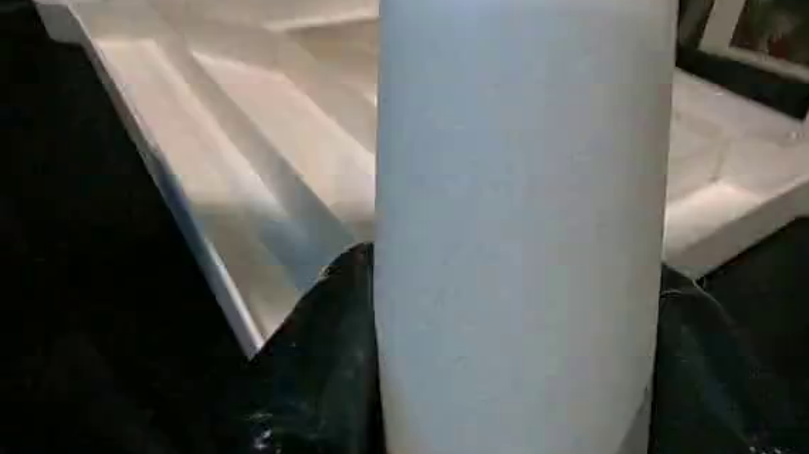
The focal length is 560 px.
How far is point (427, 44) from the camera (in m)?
0.072
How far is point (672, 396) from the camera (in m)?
0.077
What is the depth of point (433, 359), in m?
0.077
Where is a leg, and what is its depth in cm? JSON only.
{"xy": [518, 222], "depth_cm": 7.0}
